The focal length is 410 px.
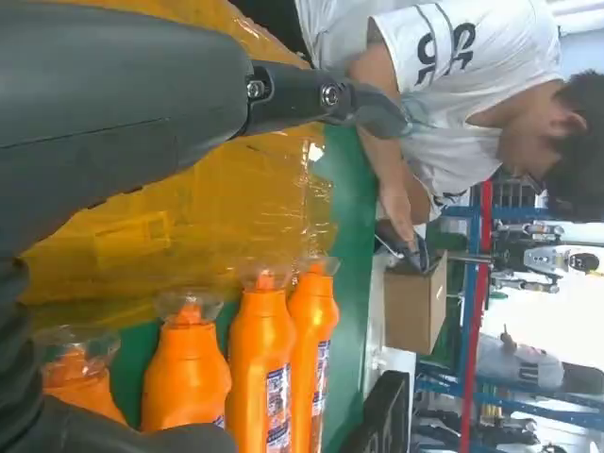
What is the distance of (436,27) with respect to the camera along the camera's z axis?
68.1 centimetres

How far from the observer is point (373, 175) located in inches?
35.73

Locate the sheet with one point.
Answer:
[218,218]

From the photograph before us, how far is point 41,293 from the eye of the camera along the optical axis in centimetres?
28.4

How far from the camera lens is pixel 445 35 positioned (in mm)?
686

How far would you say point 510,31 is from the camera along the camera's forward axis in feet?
2.282

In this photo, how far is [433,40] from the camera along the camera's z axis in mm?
686

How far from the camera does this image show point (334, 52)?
797 millimetres

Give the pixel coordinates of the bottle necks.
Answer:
(265, 282)

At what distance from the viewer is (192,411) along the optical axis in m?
0.353
